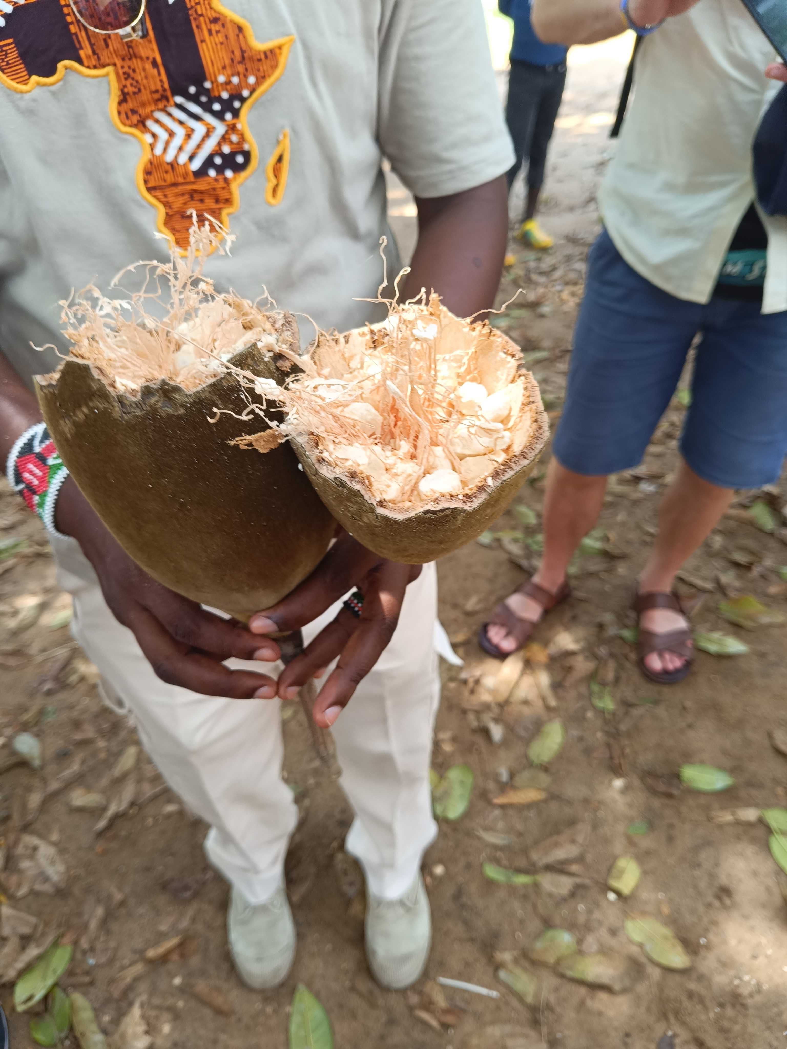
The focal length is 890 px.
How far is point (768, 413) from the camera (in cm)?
122.0
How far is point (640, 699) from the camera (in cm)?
156.9
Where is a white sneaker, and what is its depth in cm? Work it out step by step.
Pixel: (399, 937)
Edges: (390, 989), (419, 874)
Size in the image = √((419 - 390)² + (989 - 874)²) = 119 px
Actual size ≈ 16.6 cm
Depth = focal length × actual size / size in the image = 890 × 16.6 / 119 = 124.2 cm
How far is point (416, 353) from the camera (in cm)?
72.8
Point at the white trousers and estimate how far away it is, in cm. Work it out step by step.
Pixel: (254, 745)
Edges: (74, 635), (430, 801)
Size in the image = √((430 - 74)² + (801 - 635)²) = 393 px
Actual size ≈ 46.8 cm
Depth = focal length × actual size / size in the image = 890 × 46.8 / 393 = 106.0 cm
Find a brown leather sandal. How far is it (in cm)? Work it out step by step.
Pixel: (518, 621)
Edges: (482, 647), (567, 582)
Size in the image = √((567 - 482)² + (647 - 582)²) = 107 px
Actual size ≈ 20.5 cm
Depth = focal length × actual size / size in the image = 890 × 20.5 / 107 = 170.5 cm
